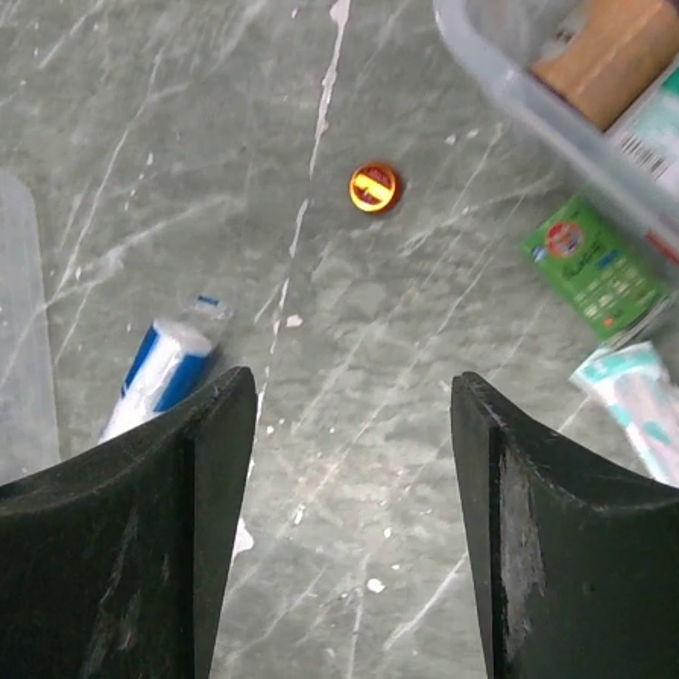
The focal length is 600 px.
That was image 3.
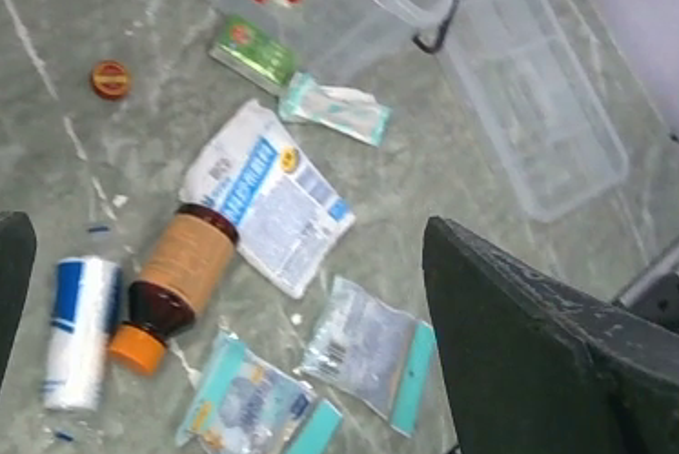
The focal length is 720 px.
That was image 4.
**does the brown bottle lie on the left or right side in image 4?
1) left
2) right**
1)

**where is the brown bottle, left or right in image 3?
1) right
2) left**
1)

